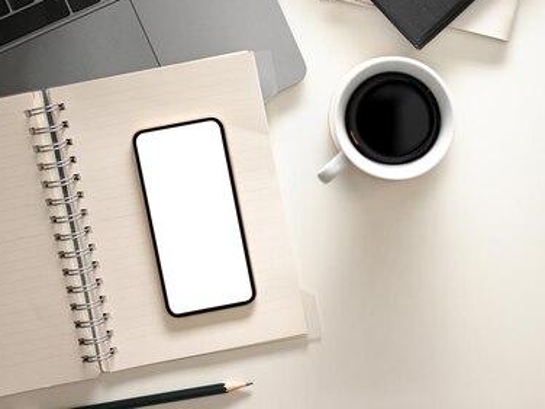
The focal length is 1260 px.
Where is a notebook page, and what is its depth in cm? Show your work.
Location: (129, 222)
Edges: (152, 71), (210, 350)
Size in pixels = √((210 - 152)² + (350 - 71)²) = 285 px
Real size ≈ 20.7 cm
Depth = focal length × real size / size in pixels = 1260 × 20.7 / 285 = 91.5 cm
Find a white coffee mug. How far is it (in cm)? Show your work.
Location: (351, 148)
Edges: (318, 174), (441, 80)
Size in pixels = √((441 - 318)² + (174 - 80)²) = 155 px
Real size ≈ 10.9 cm
Depth = focal length × real size / size in pixels = 1260 × 10.9 / 155 = 88.6 cm
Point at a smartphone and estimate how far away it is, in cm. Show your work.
Location: (194, 216)
Edges: (174, 124), (213, 309)
Size in pixels = √((213 - 174)² + (309 - 124)²) = 189 px
Real size ≈ 13.8 cm
Depth = focal length × real size / size in pixels = 1260 × 13.8 / 189 = 92.0 cm
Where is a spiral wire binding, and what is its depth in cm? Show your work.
Location: (73, 231)
Edges: (44, 92), (102, 367)
Size in pixels = √((102 - 44)² + (367 - 92)²) = 281 px
Real size ≈ 20.4 cm
Depth = focal length × real size / size in pixels = 1260 × 20.4 / 281 = 91.5 cm
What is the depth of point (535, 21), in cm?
95.3
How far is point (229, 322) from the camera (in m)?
0.928
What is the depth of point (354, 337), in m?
0.949
